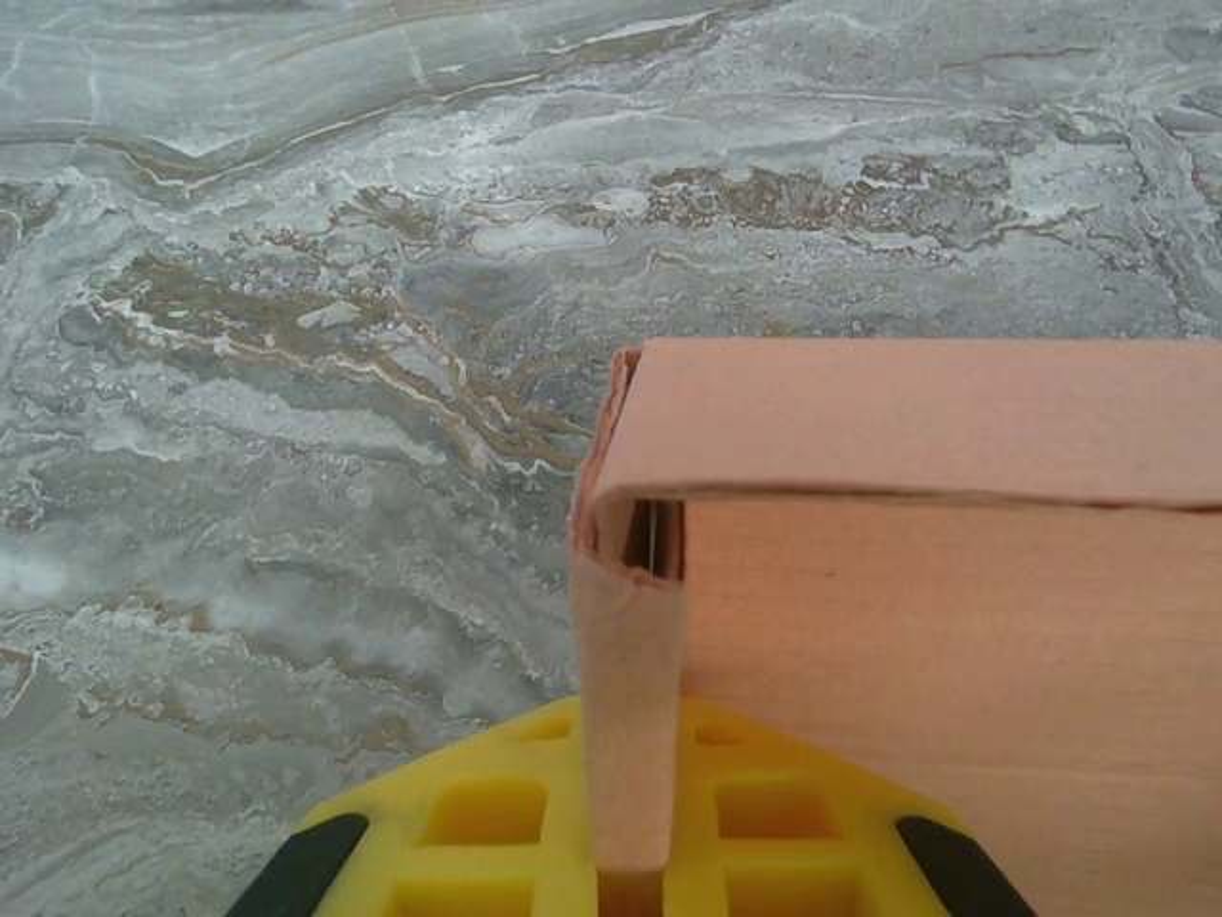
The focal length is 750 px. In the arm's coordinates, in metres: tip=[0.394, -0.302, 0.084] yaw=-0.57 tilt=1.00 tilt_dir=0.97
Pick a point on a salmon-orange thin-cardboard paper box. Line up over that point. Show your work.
Salmon-orange thin-cardboard paper box: pixel (1028, 482)
Spot straight below the gripper: (630, 741)
Gap right in the picture: about 0.028 m
Gap up in the picture: about 0.008 m
Picture right, in the arm's axes = (cos(yaw), sin(yaw)) = (cos(-0.57), sin(-0.57)) = (0.842, -0.540)
Picture up, in the arm's axes = (-sin(yaw), cos(yaw)) = (0.540, 0.842)
Move = gap right * picture right + gap up * picture up = 0.028 * (0.842, -0.540) + 0.008 * (0.540, 0.842) = (0.028, -0.008) m
New position = tip + move = (0.394, -0.302) + (0.028, -0.008) = (0.422, -0.310) m
Distance to move = sqrt(0.028^2 + (-0.008)^2) = 0.029 m
Lined up before the move (within 0.02 m)? 0.029 >= 0.02, so no
